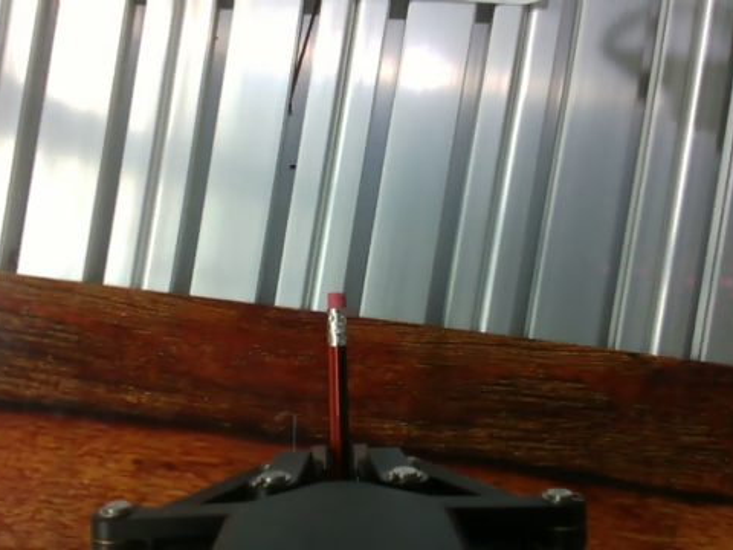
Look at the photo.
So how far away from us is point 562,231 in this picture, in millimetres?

Approximately 323 mm.

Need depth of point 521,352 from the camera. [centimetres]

Approximately 32 cm.

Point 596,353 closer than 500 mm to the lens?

Yes.

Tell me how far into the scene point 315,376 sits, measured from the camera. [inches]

Approximately 12 in.

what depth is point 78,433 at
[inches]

Approximately 12 in.

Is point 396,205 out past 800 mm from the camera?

No.

